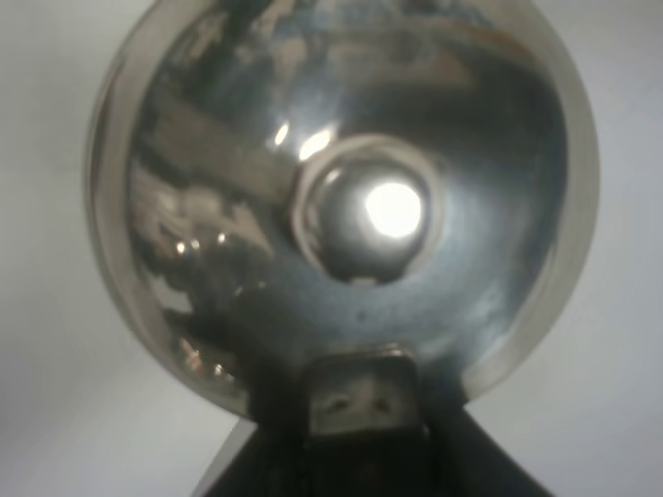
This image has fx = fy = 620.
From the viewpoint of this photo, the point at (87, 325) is 232 millimetres away.
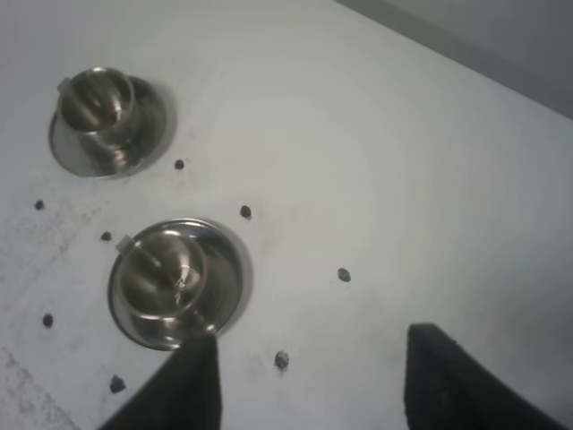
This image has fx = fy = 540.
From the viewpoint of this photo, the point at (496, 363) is 342 millimetres away.
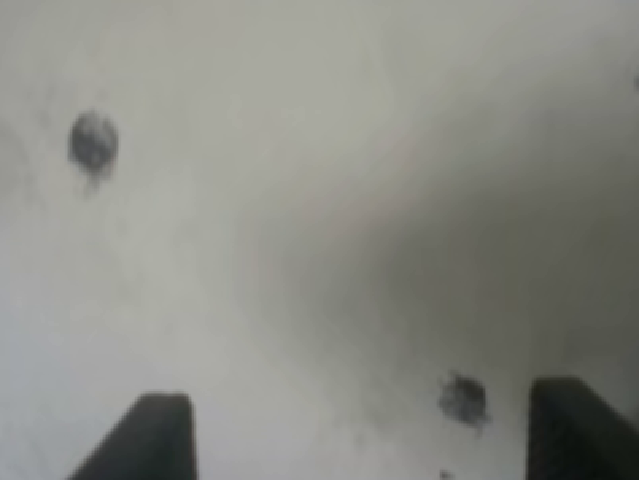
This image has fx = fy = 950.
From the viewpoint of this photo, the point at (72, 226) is 186 millimetres away.
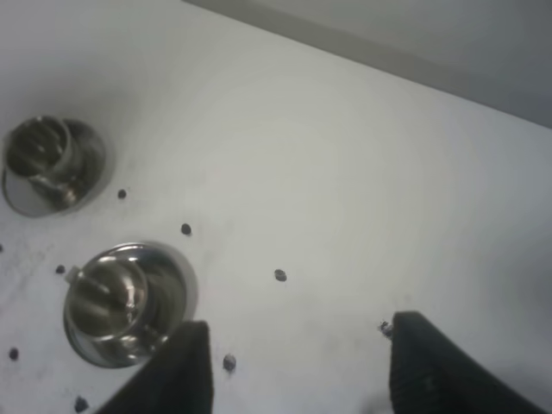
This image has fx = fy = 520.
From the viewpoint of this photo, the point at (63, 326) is 398 millimetres away.
